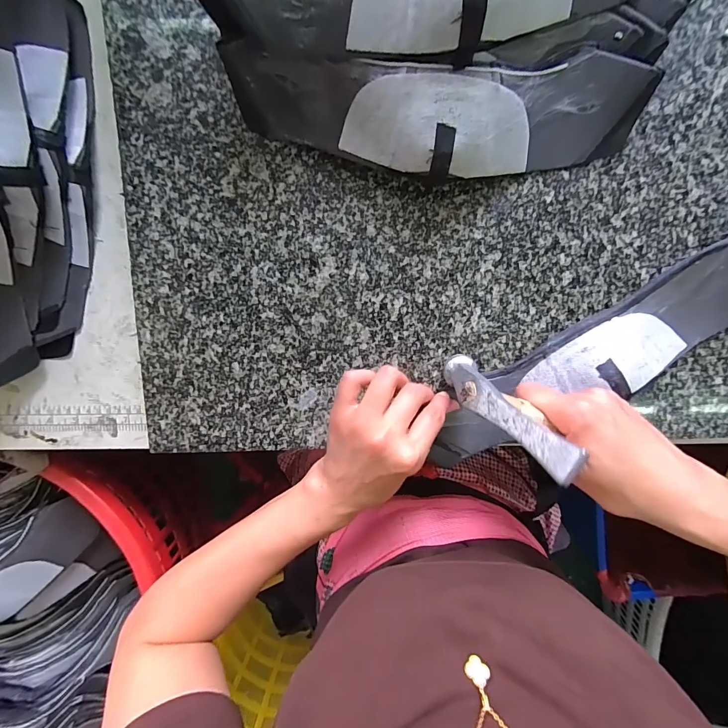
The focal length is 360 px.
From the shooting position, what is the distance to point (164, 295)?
322 mm

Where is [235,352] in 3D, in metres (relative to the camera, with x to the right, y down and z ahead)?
(-0.117, -0.011, 0.327)

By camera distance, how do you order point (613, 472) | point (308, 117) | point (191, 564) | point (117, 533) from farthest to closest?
point (117, 533) > point (191, 564) > point (308, 117) > point (613, 472)

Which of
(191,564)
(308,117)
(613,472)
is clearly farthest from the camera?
(191,564)

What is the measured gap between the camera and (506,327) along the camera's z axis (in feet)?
1.049

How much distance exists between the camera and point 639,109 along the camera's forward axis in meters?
0.279

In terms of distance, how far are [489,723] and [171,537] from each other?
1.602ft

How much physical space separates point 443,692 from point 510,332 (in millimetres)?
259

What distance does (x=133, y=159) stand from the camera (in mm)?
307

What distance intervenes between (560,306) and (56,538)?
636 millimetres

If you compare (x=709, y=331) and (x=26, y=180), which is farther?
(x=709, y=331)

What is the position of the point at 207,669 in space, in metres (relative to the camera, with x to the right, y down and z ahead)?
(-0.120, 0.234, 0.274)

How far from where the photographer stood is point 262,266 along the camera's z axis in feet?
1.039

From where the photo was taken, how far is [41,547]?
43.9 centimetres

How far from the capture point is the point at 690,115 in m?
0.294

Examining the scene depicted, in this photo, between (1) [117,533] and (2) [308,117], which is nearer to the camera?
(2) [308,117]

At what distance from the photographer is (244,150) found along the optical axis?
0.305m

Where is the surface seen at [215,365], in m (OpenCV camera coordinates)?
(-0.137, 0.002, 0.329)

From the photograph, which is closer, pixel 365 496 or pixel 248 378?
pixel 365 496

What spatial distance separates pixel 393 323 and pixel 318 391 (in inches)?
3.63

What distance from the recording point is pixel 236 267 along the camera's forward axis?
318 mm

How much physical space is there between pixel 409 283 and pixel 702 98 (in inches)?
11.03

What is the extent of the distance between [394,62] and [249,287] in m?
0.199
